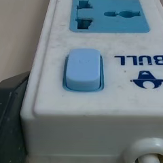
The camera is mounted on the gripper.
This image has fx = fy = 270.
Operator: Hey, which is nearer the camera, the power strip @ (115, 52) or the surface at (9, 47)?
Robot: the power strip @ (115, 52)
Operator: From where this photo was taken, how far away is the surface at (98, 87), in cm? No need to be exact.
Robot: 8 centimeters
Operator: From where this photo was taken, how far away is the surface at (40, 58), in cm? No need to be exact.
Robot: 10 centimeters
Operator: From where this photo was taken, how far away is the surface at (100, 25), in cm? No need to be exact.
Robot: 11 centimeters
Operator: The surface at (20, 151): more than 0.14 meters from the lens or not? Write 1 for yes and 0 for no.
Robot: 0
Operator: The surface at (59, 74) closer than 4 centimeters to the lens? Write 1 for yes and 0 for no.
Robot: 0
